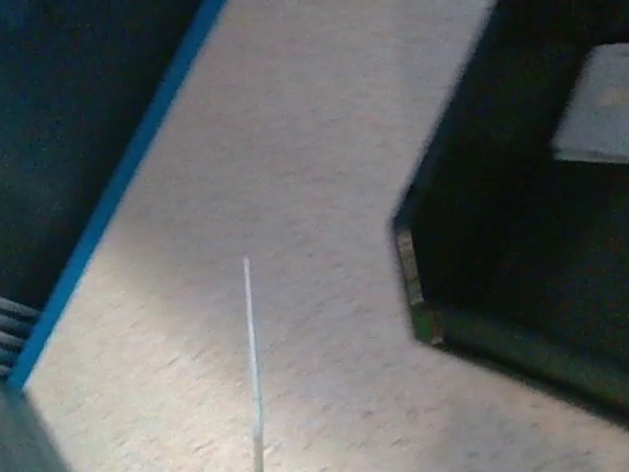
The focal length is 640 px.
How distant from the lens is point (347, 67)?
0.470 metres

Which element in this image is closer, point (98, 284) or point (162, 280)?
point (162, 280)

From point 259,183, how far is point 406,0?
162 mm

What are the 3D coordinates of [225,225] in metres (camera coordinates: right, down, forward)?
(-0.069, -0.008, 0.492)

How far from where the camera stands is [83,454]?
1.634 ft

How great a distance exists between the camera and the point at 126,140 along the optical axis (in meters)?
0.679

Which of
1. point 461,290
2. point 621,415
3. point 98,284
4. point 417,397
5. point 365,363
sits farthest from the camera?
point 98,284

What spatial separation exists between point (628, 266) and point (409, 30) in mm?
228

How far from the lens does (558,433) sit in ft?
0.907

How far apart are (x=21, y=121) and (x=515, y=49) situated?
487 millimetres

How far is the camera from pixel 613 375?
22.9cm

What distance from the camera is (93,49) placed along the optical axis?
0.630 metres

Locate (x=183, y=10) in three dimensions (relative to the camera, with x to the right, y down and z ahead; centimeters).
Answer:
(-13.8, -23.6, 67.6)

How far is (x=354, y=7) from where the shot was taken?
0.492 m

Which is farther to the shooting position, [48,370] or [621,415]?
[48,370]

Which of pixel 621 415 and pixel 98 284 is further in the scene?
pixel 98 284

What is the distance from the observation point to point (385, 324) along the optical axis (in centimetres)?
35.8

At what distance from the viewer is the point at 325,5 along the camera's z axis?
1.704 ft

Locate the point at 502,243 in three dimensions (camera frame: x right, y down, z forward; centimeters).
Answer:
(8.9, 0.4, 31.5)

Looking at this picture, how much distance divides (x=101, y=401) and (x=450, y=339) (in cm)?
34.0

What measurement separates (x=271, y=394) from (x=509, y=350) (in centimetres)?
17.4

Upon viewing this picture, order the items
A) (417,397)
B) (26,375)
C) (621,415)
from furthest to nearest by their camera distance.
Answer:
(26,375) > (417,397) > (621,415)

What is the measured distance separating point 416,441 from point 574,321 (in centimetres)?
9.4
